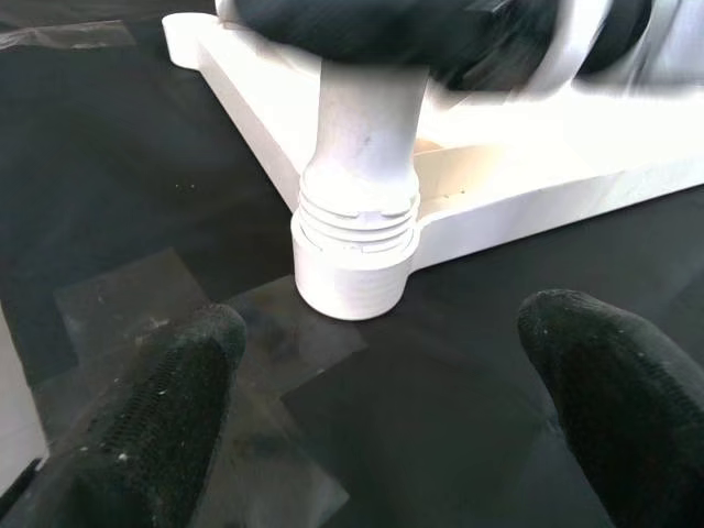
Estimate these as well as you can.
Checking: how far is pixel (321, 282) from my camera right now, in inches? I'd say 7.7 inches.
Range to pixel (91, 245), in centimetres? 23.0 centimetres or so.
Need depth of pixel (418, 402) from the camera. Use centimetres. About 18.6 centimetres from the camera.
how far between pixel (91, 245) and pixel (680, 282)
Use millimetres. Just about 325 millimetres.
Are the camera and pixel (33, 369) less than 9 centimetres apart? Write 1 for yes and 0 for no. 0
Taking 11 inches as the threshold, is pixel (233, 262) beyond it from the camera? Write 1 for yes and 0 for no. 0
